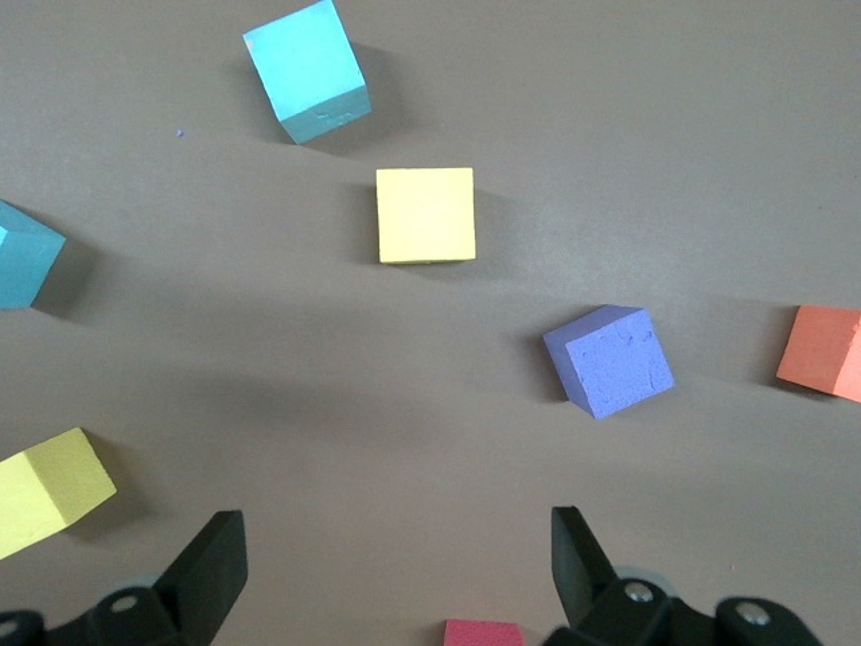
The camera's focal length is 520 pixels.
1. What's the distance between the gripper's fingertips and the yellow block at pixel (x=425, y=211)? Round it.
About 22 centimetres
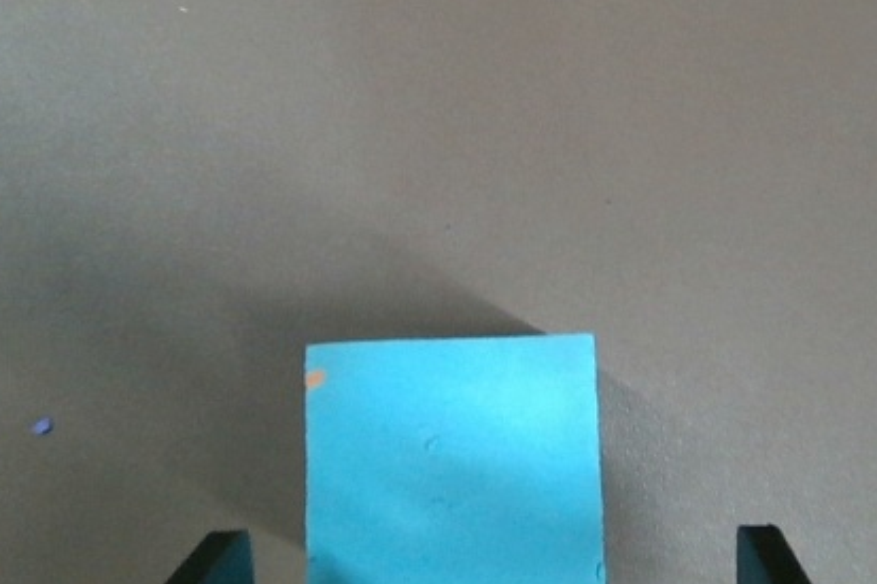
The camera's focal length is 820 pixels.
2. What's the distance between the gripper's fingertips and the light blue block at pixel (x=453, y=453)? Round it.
About 2 centimetres
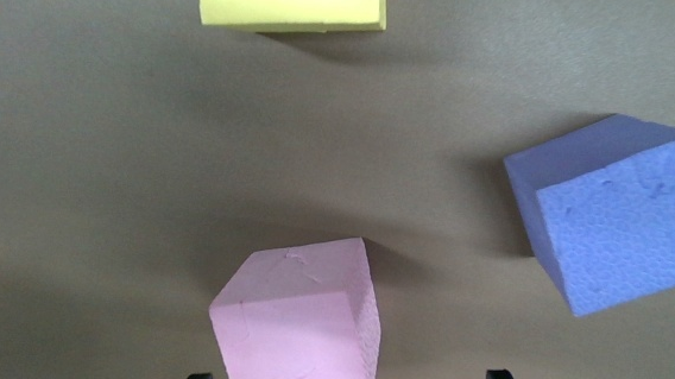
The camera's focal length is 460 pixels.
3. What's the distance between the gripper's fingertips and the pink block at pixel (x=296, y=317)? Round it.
About 4 centimetres
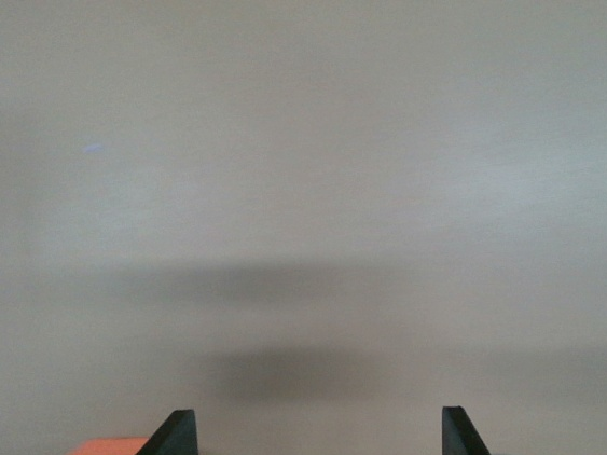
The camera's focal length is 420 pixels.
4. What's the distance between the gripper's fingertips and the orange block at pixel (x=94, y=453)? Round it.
About 26 centimetres
